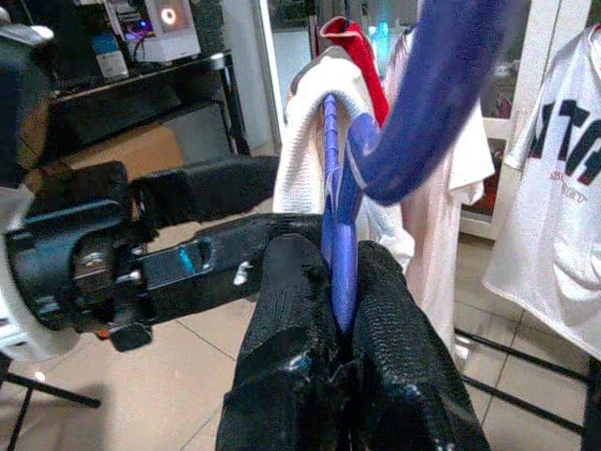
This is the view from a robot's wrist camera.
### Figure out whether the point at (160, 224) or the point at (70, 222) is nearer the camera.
the point at (70, 222)

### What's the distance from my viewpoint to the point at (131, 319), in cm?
12.3 centimetres

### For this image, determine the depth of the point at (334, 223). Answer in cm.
7.6 centimetres

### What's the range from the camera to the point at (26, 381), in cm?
93.3 centimetres

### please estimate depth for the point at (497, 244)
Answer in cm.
84.4 centimetres

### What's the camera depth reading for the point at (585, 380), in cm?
87.0 centimetres

